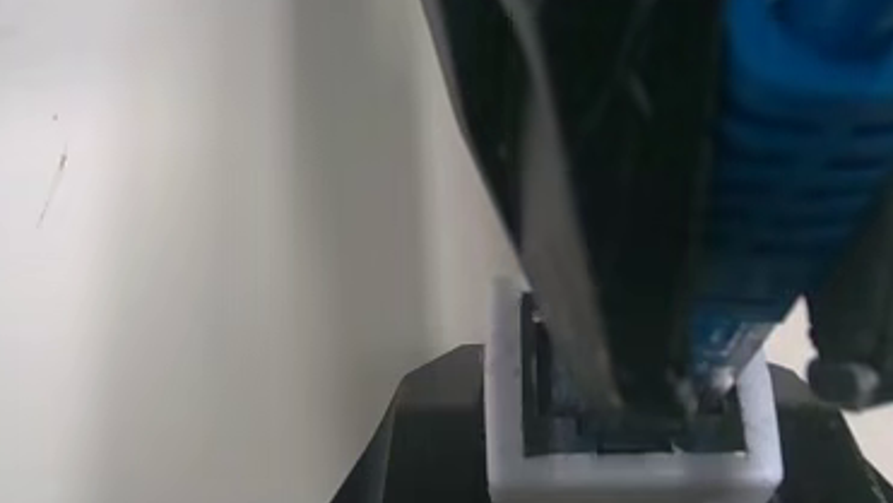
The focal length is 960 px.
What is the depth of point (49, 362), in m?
0.108
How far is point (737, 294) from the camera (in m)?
0.056
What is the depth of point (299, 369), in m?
0.109
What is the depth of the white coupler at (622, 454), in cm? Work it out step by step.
Real size ≈ 2.1 cm
Endpoints: (487, 454), (781, 454)
Size in pixels = 781 - 487 = 294 px
Distance from the camera = focal length × real size / size in pixels = 960 × 2.1 / 294 = 6.9 cm
